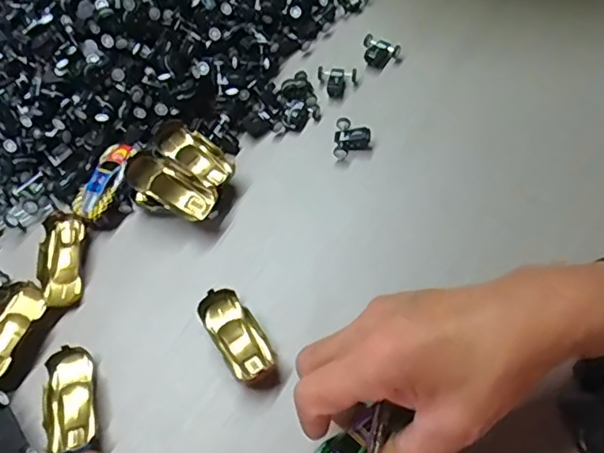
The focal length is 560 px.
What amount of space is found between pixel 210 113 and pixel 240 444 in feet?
0.82

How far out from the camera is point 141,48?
0.43m

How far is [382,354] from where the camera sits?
0.24m

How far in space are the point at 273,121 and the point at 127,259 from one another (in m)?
0.15

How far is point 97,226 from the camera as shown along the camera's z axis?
39.5 cm

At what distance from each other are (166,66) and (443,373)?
0.30 meters

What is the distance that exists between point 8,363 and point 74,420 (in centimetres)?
5.4

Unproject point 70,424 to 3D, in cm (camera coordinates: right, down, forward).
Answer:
(-13.6, 11.6, 33.0)

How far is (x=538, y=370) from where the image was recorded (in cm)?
24.4

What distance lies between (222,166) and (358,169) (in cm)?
10.1

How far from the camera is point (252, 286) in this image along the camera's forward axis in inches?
14.54

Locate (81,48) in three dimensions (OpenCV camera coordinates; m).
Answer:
(-0.169, -0.137, 0.431)

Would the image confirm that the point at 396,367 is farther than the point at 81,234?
No

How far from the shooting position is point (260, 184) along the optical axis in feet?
1.36

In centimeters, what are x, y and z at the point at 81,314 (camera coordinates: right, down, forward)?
(-14.5, 5.8, 36.9)

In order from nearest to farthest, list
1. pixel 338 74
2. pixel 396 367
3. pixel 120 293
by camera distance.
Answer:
pixel 396 367
pixel 120 293
pixel 338 74

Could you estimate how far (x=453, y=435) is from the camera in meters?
0.25

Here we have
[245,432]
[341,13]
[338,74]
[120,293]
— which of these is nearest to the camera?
[245,432]

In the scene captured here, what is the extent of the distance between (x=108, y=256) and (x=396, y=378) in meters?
0.23

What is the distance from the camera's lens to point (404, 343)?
24.5 cm

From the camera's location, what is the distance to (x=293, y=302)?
366mm
